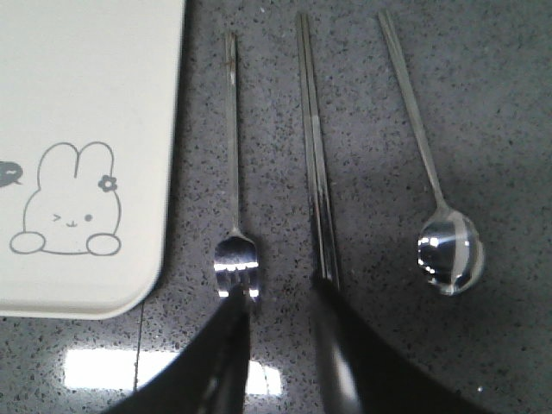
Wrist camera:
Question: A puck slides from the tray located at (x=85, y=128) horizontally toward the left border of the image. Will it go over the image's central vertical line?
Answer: No.

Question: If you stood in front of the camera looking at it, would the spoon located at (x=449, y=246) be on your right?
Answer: No.

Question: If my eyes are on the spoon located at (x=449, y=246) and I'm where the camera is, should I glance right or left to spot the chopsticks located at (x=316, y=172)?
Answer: Left.

